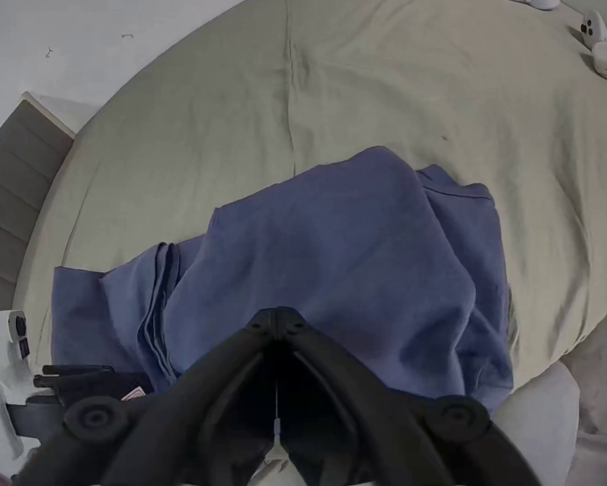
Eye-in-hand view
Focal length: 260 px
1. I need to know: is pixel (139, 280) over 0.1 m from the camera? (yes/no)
Yes.
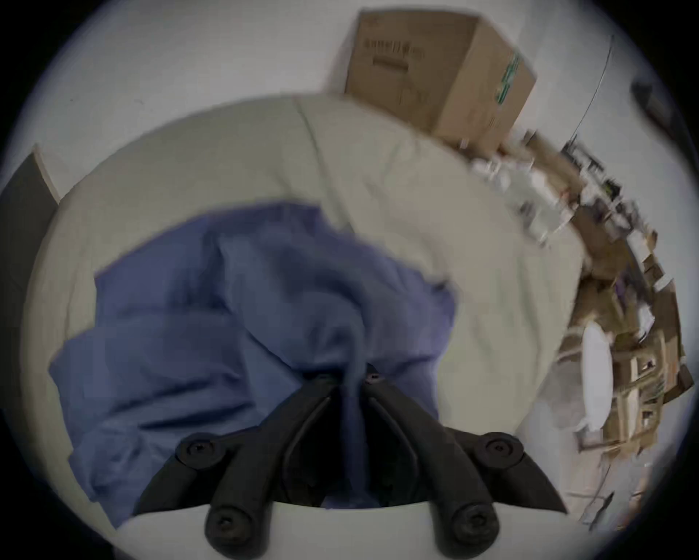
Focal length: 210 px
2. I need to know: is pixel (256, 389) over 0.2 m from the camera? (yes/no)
No.
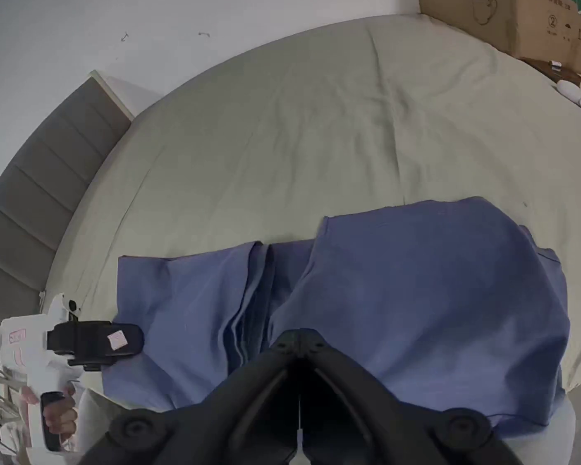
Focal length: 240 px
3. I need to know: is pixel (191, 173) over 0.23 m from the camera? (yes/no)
Yes.
